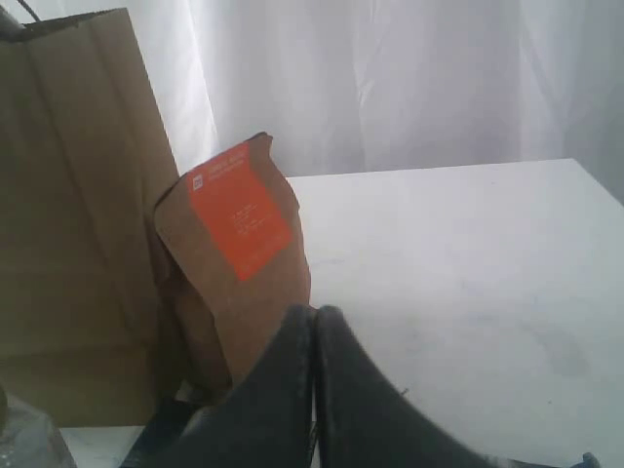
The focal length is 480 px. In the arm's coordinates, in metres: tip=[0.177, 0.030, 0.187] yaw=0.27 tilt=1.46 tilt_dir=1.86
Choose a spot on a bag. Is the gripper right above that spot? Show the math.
Bag: pixel (228, 224)
Going straight down, the gripper lands: below the picture
Gap right in the picture: about -0.067 m
Gap up in the picture: about 0.203 m
Picture right, in the arm's axes = (cos(yaw), sin(yaw)) = (cos(0.27), sin(0.27)) = (0.964, 0.267)
Picture up, in the arm's axes = (-sin(yaw), cos(yaw)) = (-0.267, 0.964)
Move = gap right * picture right + gap up * picture up = -0.067 * (0.964, 0.267) + 0.203 * (-0.267, 0.964) = (-0.119, 0.178) m
New position = tip + move = (0.177, 0.030) + (-0.119, 0.178) = (0.058, 0.208) m
Distance to move = sqrt((-0.119)^2 + 0.178^2) = 0.214 m
Lined up (within 0.02 m)? 0.214 >= 0.02, so no
